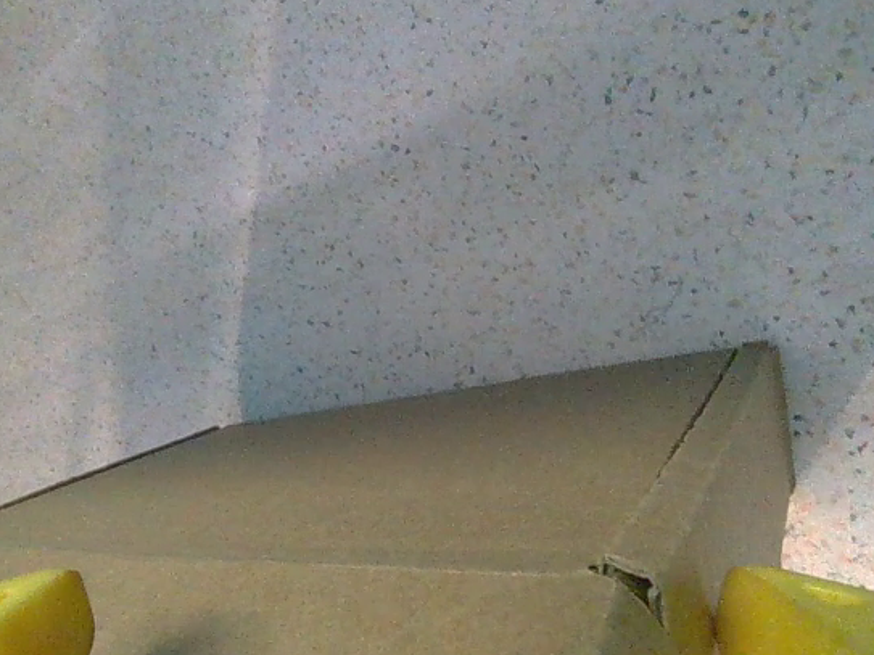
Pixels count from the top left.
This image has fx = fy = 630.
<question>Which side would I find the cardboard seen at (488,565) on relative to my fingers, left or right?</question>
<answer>It's right for the cardboard seen at (488,565).</answer>
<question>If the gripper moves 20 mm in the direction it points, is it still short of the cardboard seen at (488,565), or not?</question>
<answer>no</answer>
